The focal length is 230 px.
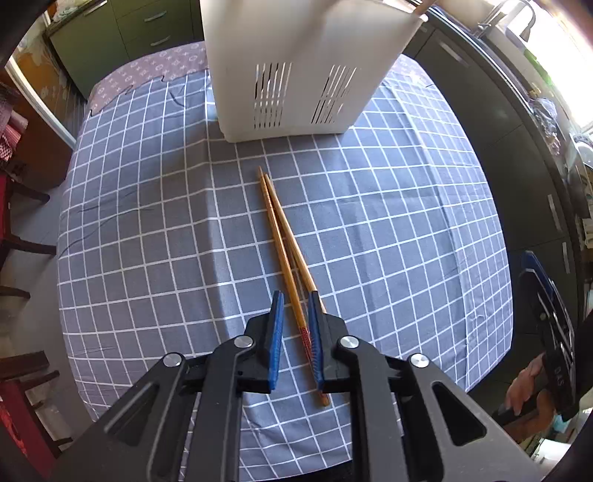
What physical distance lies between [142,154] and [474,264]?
407 mm

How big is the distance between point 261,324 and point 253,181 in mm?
140

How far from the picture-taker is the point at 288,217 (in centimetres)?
19.6

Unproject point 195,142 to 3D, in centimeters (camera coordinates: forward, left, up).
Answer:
(19.6, 9.8, 10.0)

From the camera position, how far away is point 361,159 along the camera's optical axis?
0.221 m

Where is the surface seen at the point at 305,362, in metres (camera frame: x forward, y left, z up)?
(0.174, -0.009, -0.101)

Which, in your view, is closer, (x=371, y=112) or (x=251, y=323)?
(x=251, y=323)

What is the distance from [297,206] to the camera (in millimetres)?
199

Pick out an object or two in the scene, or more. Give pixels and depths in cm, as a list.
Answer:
- white holder [297, 67]: 12.1 cm
- checked tablecloth [371, 223]: 20.8 cm

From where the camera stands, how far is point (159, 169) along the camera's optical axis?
18.5 centimetres

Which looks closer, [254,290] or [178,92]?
[254,290]

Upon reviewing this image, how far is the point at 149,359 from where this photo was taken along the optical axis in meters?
0.152

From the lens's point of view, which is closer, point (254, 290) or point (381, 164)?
point (254, 290)

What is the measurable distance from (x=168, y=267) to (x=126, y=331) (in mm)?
76

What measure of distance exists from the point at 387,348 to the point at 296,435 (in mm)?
121

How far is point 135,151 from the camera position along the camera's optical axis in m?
0.184

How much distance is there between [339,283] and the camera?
0.192 m

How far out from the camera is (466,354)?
19.9 cm
